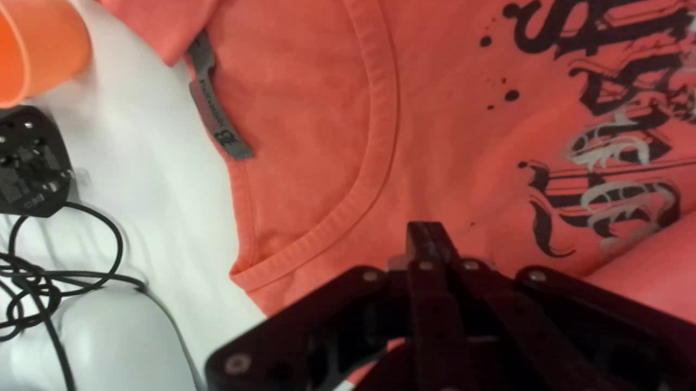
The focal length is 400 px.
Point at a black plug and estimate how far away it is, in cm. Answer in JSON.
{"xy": [33, 161], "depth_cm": 23.0}
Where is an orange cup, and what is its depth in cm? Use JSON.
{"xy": [52, 45], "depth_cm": 18.6}
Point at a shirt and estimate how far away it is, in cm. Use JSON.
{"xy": [435, 134], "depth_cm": 18.0}
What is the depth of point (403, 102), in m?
0.178
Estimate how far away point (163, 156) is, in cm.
23.3
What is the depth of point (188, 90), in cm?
20.7
